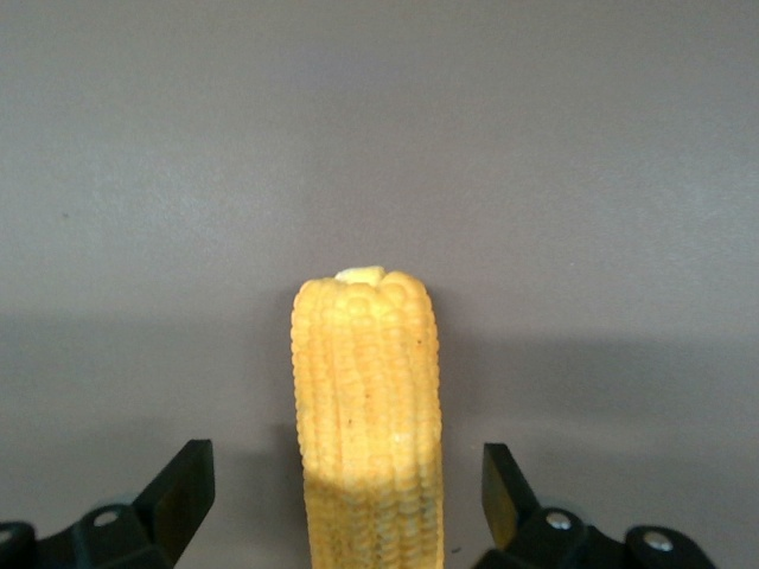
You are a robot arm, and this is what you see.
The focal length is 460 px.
Q: how far are the fingertips from the corn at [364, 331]? In millimetres, please. Say it as you would aloud.
Answer:
Fifty-two millimetres.
